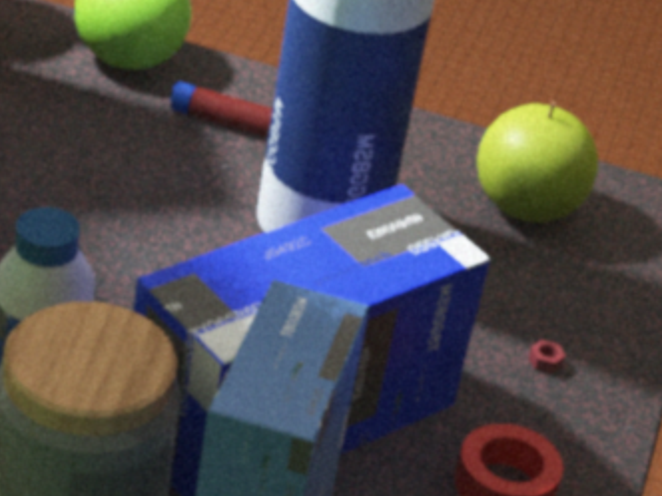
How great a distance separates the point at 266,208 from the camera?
3.472 feet

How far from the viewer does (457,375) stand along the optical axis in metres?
0.96

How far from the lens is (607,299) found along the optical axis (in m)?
1.06

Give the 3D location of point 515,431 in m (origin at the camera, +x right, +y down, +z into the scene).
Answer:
(0.092, 0.092, 0.934)

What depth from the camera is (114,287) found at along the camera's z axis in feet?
3.31

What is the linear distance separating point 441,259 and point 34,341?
208mm

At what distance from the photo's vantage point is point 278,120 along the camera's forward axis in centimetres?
102.3

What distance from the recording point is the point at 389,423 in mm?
941

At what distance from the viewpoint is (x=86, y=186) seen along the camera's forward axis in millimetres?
1076

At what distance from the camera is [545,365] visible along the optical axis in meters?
1.00

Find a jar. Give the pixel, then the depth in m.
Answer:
(82, 435), 0.790 m

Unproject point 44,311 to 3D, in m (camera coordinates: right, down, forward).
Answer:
(-0.128, 0.028, 0.830)
